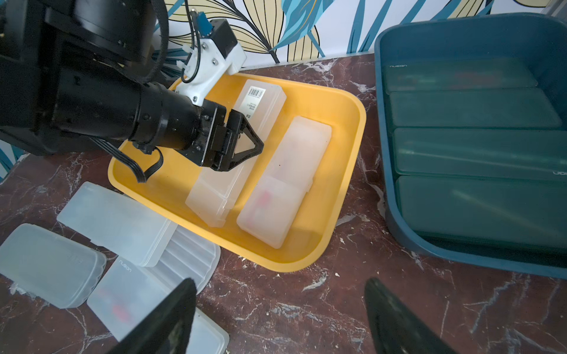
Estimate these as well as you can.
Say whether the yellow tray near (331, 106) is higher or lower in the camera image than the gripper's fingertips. higher
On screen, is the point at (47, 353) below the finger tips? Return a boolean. true
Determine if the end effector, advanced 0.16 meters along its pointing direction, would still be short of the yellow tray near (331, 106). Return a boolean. true
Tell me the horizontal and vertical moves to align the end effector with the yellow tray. right: 0.079 meters; up: 0.039 meters
